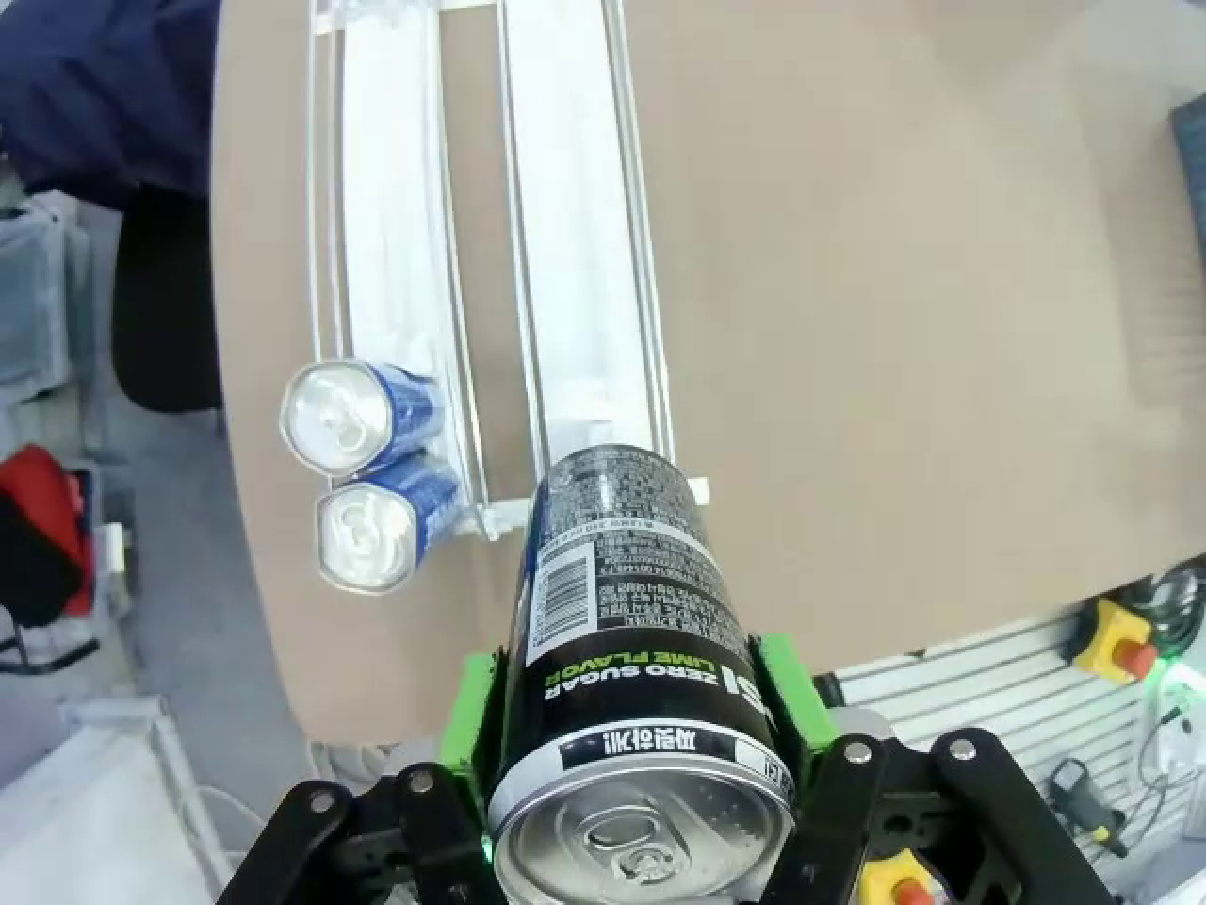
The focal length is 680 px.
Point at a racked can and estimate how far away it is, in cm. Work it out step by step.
Location: (383, 519)
Opposite edges: (366, 475), (410, 575)
Apparent size = sqrt((410 - 366)^2 + (575 - 475)^2) = 109 px
Actual size: about 4.8 cm
Depth = focal length * actual size / apparent size = 680 * 4.8 / 109 = 29.9 cm
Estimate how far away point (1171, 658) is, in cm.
62.5
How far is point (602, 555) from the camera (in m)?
0.146
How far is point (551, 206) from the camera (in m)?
0.403
